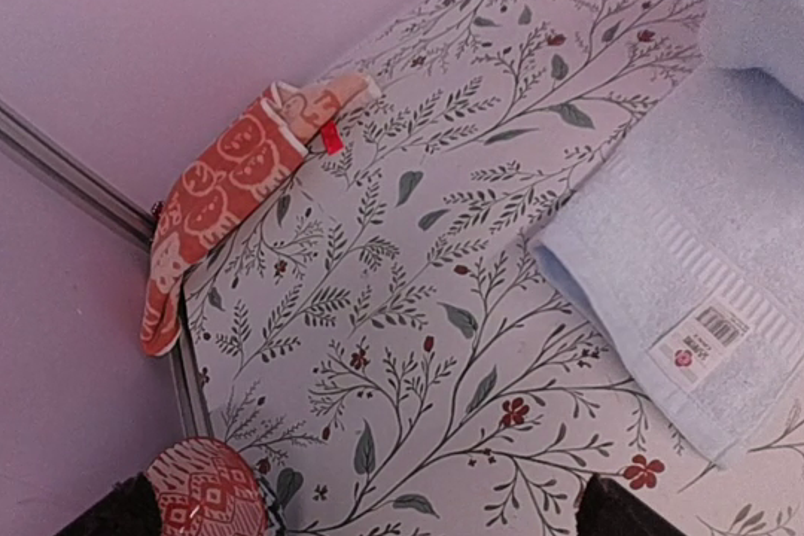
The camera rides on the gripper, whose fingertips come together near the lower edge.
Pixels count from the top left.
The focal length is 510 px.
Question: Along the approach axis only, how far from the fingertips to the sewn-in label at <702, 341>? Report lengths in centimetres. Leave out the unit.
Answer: 11.5

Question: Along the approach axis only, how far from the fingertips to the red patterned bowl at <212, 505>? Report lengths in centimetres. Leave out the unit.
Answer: 8.2

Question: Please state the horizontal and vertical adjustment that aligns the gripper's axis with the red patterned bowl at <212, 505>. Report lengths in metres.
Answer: 0.076 left, 0.115 down

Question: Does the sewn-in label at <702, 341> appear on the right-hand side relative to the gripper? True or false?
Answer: True

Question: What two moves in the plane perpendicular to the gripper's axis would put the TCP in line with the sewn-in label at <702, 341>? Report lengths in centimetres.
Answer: 16.7 right, 4.4 down

